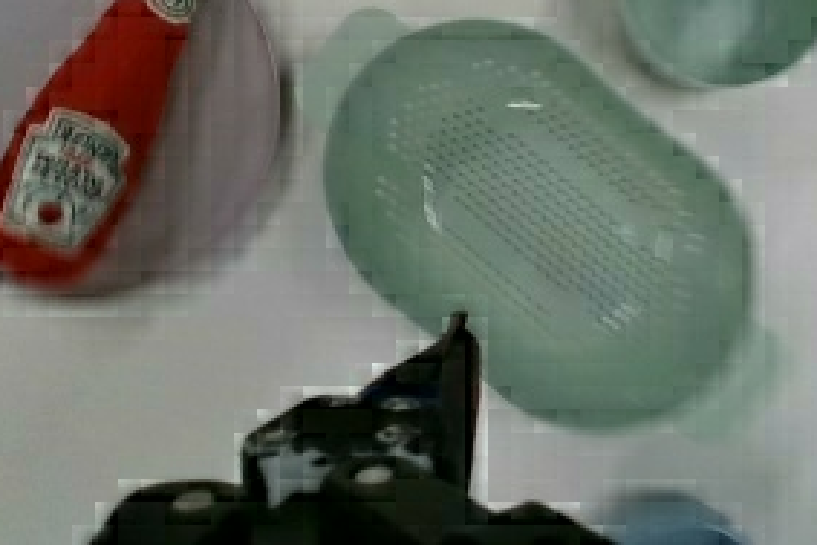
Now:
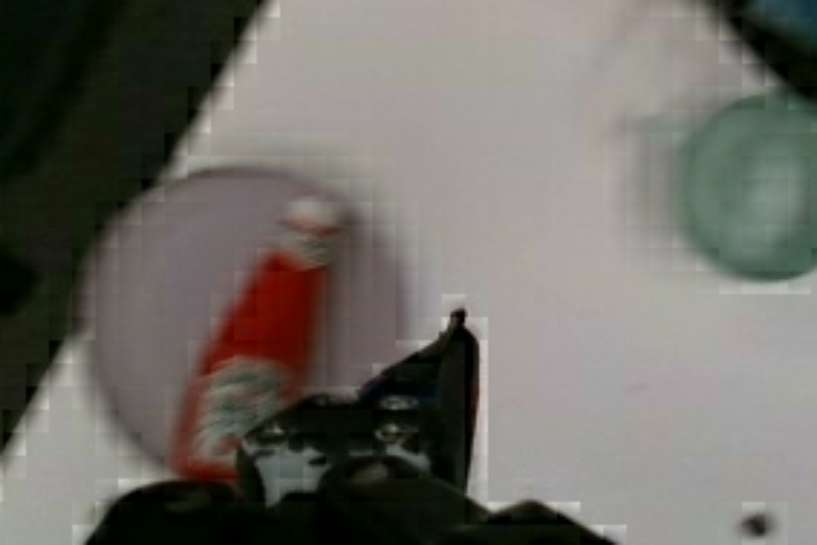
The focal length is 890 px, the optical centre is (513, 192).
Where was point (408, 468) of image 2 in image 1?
on the gripper
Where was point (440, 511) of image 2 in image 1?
on the gripper
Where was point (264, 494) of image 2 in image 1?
on the gripper
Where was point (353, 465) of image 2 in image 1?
on the gripper
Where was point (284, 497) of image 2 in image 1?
on the gripper
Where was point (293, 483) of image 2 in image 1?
on the gripper
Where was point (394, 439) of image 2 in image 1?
on the gripper
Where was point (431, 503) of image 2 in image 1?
on the gripper
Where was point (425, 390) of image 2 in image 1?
on the gripper
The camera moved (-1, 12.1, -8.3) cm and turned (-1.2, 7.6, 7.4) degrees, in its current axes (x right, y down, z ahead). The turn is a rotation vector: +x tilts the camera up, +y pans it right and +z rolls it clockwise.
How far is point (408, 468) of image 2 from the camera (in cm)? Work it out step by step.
Same point in image 1: it moves with the camera, so can't triangulate
Depth: about 10.3 cm
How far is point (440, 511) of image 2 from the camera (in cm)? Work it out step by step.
Same point in image 1: it moves with the camera, so can't triangulate
Depth: about 9.4 cm
